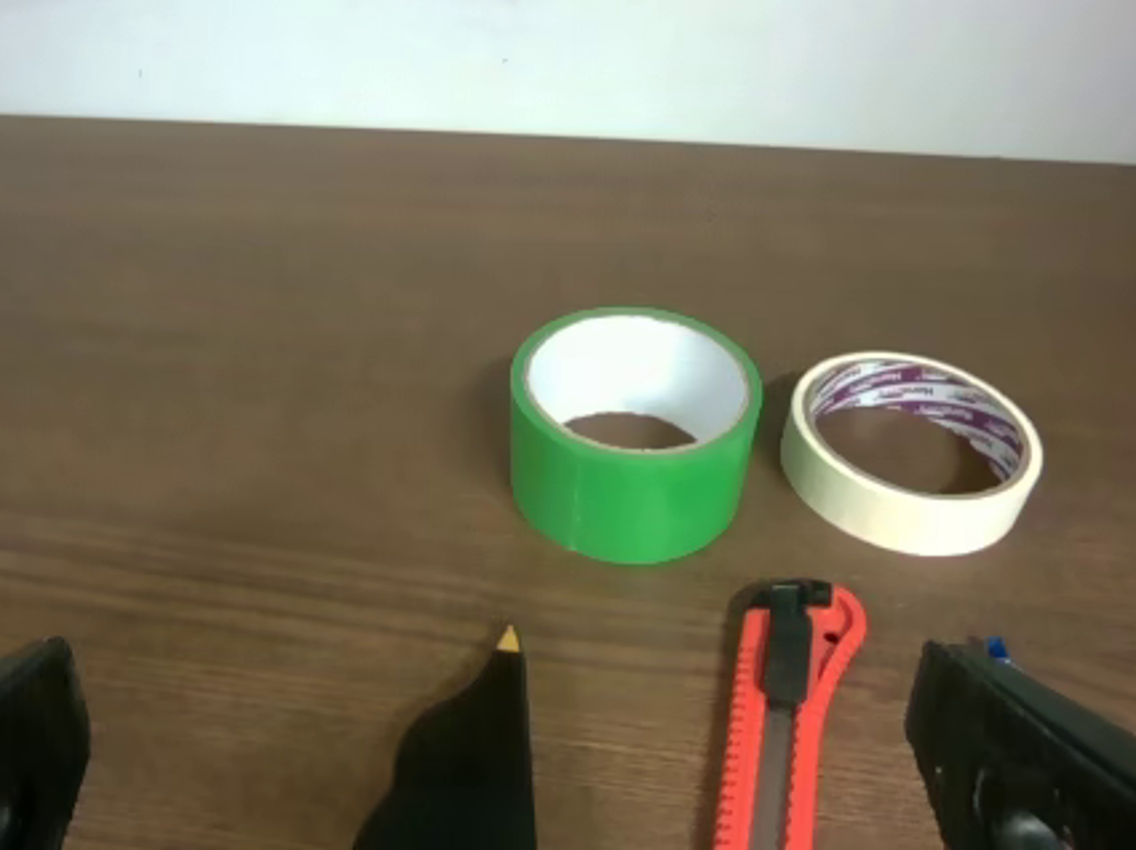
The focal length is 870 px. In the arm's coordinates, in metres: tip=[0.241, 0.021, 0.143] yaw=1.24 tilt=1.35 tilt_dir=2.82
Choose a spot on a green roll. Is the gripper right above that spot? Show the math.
Green roll: at (629, 503)
Spot straight below the gripper: below the picture
Error right in the picture: about 0.038 m
Error up in the picture: about 0.150 m
Picture right, in the arm's axes = (cos(yaw), sin(yaw)) = (cos(1.24), sin(1.24)) = (0.325, 0.946)
Picture up, in the arm's axes = (-sin(yaw), cos(yaw)) = (-0.946, 0.325)
Move = error right * picture right + error up * picture up = 0.038 * (0.325, 0.946) + 0.150 * (-0.946, 0.325) = (-0.130, 0.085) m
Target = tip + move = (0.241, 0.021) + (-0.130, 0.085) = (0.111, 0.106) m
Length of the move = sqrt((-0.130)^2 + 0.085^2) = 0.155 m
Lined up (within 0.02 m)? 0.155 >= 0.02, so no
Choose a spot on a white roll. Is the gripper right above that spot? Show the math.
White roll: at (926, 525)
Spot straight below the gripper: below the picture
Error right in the picture: about 0.145 m
Error up in the picture: about 0.154 m
Picture right, in the arm's axes = (cos(yaw), sin(yaw)) = (cos(1.24), sin(1.24)) = (0.325, 0.946)
Picture up, in the arm's axes = (-sin(yaw), cos(yaw)) = (-0.946, 0.325)
Move = error right * picture right + error up * picture up = 0.145 * (0.325, 0.946) + 0.154 * (-0.946, 0.325) = (-0.099, 0.187) m
Target = tip + move = (0.241, 0.021) + (-0.099, 0.187) = (0.142, 0.208) m
Length of the move = sqrt((-0.099)^2 + 0.187^2) = 0.212 m
Lined up (within 0.02 m)? 0.212 >= 0.02, so no
